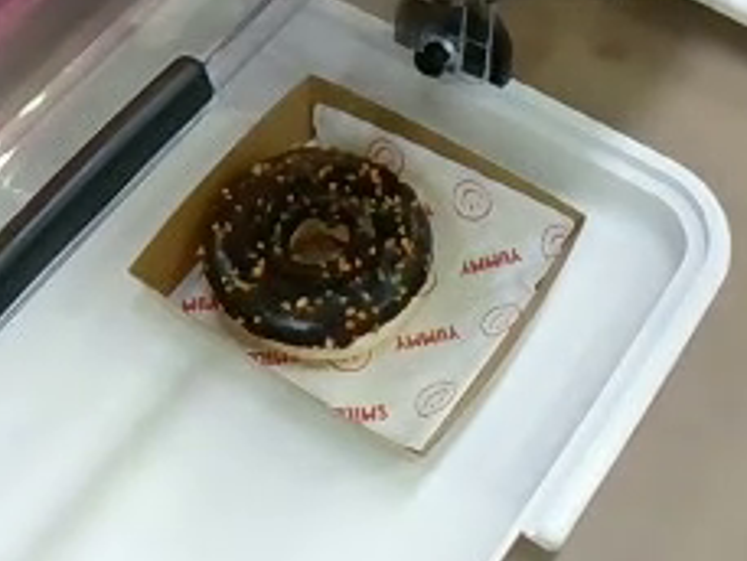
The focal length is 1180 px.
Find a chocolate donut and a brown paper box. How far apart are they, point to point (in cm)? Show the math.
Chocolate donut: at (318, 236), depth ≈ 48.2 cm
Brown paper box: at (282, 128), depth ≈ 51.4 cm
Difference across the image ≈ 5.0 cm
Depth difference = 51.4 − 48.2 = 3.2 cm
Distance = √(difference across the image² + depth difference²) = √(5.0² + 3.2²) = 5.9 cm
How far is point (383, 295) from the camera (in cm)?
46.6
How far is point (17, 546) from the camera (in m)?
0.451
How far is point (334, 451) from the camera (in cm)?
46.1
